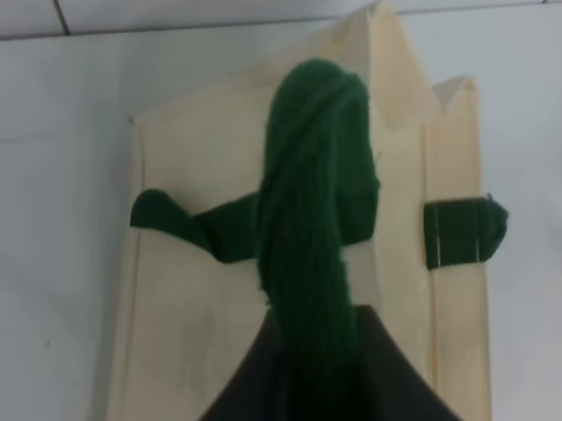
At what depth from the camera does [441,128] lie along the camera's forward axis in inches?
19.00

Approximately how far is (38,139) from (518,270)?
0.373m

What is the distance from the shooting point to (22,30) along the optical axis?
471 mm

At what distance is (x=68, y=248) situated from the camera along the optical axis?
448 mm

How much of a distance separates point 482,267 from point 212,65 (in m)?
0.259

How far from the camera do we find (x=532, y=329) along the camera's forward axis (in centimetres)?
48.0

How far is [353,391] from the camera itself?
9.8 cm

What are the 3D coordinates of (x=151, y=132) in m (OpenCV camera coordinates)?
(-0.096, -0.058, 0.470)

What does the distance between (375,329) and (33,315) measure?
38.0 centimetres

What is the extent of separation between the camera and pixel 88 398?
42.9cm

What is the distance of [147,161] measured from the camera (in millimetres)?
466

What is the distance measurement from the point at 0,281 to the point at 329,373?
1.297 ft

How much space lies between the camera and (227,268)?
1.454 feet

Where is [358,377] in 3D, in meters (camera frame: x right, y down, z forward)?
(0.012, 0.025, 0.096)

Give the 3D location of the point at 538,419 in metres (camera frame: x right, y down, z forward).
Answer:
(0.192, 0.156, 0.467)

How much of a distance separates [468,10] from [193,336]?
35.0 cm

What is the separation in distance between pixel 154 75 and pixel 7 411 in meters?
0.255

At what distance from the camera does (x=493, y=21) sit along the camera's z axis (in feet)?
1.735
